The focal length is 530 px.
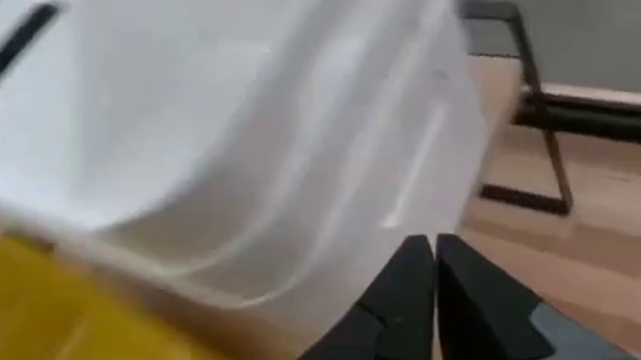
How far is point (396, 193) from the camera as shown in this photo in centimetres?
19.4

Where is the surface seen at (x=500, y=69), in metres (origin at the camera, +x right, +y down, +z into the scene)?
(0.088, -0.054, 0.252)

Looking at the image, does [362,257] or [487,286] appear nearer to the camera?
[487,286]

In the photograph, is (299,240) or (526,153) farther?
(526,153)

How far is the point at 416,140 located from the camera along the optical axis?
199 mm

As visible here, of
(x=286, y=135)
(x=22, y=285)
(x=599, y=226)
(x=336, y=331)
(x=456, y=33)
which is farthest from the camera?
(x=599, y=226)

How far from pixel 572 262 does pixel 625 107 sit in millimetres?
117

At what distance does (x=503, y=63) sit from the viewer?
0.253 meters

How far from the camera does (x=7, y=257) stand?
0.841 feet

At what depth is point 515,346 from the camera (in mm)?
61

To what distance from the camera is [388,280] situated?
0.271 ft

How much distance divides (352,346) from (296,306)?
0.115 meters

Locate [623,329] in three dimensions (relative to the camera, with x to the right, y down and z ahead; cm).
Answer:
(17.7, 8.8, 29.4)

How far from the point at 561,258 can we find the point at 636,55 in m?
1.303

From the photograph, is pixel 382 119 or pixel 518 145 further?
pixel 518 145

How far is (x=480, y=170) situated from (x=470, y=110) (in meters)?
0.028

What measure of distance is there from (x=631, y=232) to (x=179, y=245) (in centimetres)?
29.1

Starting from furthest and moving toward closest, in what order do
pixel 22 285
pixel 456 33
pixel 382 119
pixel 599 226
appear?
pixel 599 226, pixel 22 285, pixel 456 33, pixel 382 119

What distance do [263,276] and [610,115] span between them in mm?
301

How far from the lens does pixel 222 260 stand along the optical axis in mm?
154

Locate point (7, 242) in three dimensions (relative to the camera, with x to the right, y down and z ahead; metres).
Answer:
(-0.137, 0.027, 0.253)

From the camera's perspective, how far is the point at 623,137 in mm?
352

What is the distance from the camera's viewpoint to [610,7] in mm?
1492
